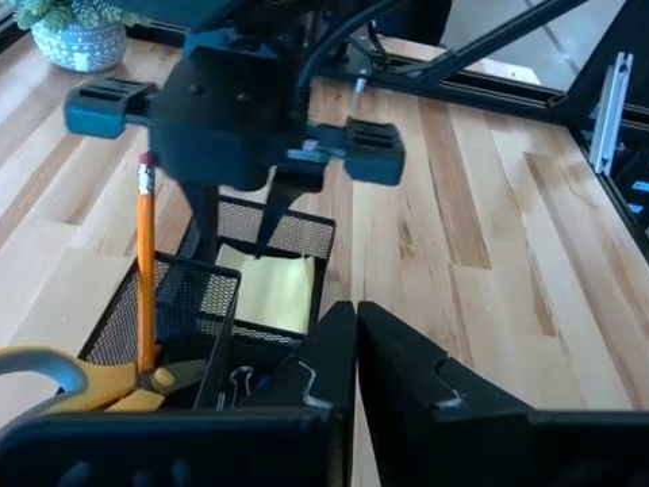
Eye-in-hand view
Distance of the pencil near [142, 257] from the lens? Use m. Digits only.
0.213
Point [417, 172] is how far from the camera? Use m. Digits only.
0.491
What's the camera's distance to point [19, 401]? Use m. Digits only.
0.263
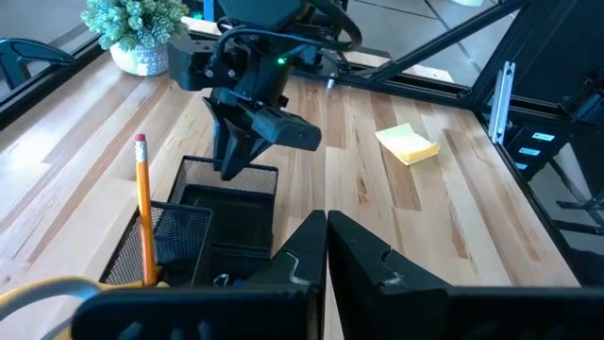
Distance of point [278, 195] from the lens? Use m. Digits only.
0.387
Point [248, 235] is how far from the camera? Use m. Digits only.
0.335
What's the camera's distance to point [494, 150]? Use m. Digits only.
0.553
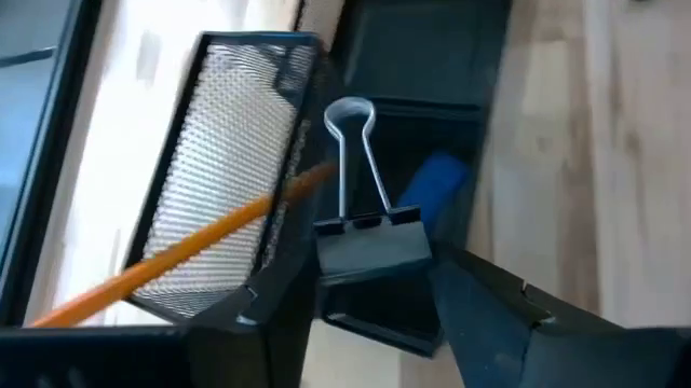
Distance of the pencil near [185, 253] from the lens? Use m. Digits only.
0.117
The black binder clip near [369, 247] is how far from the camera? Use m. Digits only.
0.100
What's the camera's distance to point [29, 230]? Use m. Digits only.
0.301
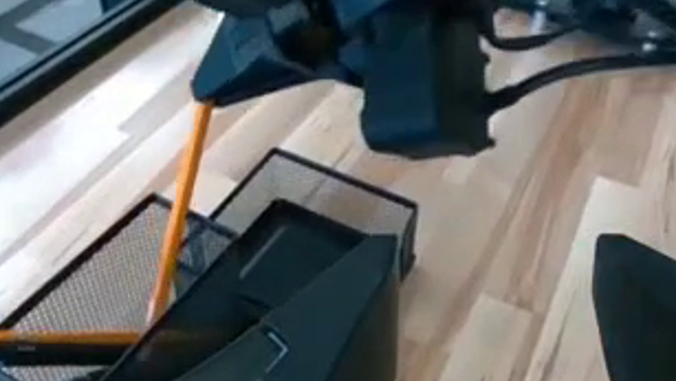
Distance of the pencil near [183, 194] from the lens? Use m. Digits only.
0.352
Point [608, 14] is how far from the camera? Use m. Digits only.
0.648
What's the camera's distance to point [357, 49]? Use m. Digits only.
0.257
